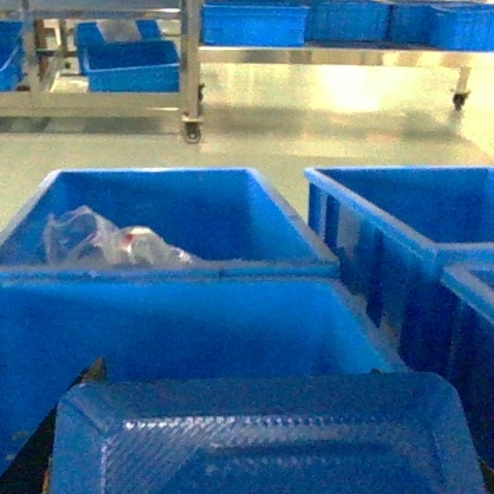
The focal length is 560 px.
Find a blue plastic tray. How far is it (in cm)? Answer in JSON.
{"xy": [333, 480], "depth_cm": 6.3}
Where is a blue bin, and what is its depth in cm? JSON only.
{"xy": [0, 360], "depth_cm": 50.7}
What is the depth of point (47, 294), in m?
0.504
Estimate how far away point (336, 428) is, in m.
0.065
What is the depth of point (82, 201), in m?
0.960
